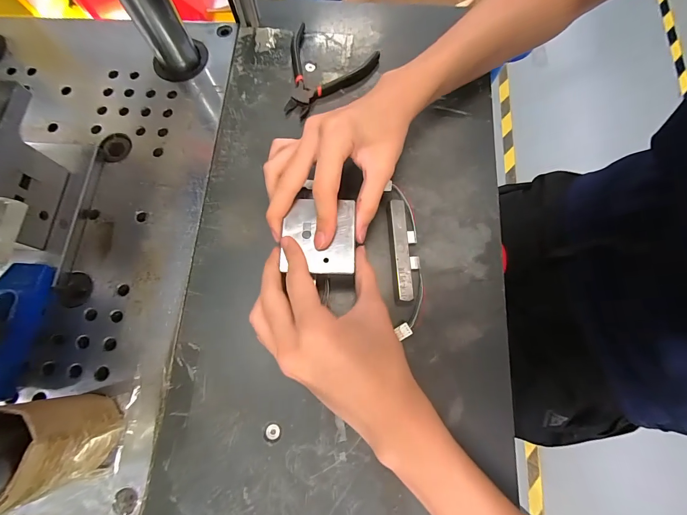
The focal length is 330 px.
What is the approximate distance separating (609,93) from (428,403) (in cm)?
46.6

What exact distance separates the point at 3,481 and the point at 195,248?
196mm

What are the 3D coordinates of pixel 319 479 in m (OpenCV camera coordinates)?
(-0.019, 0.180, 0.265)

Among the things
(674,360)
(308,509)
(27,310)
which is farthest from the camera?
(674,360)

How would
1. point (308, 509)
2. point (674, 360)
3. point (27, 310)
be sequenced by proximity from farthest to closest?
point (674, 360) > point (27, 310) > point (308, 509)

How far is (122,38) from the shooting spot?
0.51 meters

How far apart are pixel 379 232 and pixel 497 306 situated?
13.0cm

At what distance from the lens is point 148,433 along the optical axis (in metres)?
0.27

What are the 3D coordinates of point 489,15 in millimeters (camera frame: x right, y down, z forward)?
(134, -223, 300)

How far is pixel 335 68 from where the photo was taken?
376 millimetres

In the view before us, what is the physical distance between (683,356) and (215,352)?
0.46m

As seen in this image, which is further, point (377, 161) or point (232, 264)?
point (232, 264)

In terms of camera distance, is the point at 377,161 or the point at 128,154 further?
the point at 128,154

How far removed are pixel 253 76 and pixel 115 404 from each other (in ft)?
1.16

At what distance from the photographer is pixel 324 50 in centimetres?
38.3

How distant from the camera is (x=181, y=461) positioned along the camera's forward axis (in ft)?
0.88

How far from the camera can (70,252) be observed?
1.049 ft

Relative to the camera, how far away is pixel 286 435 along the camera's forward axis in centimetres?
27.5

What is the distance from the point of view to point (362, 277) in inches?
10.13

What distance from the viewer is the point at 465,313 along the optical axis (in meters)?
0.30

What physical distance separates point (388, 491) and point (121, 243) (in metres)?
0.33

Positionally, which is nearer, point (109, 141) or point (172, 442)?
point (172, 442)

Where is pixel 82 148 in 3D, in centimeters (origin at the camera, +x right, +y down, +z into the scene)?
(-26.2, -11.0, 32.8)
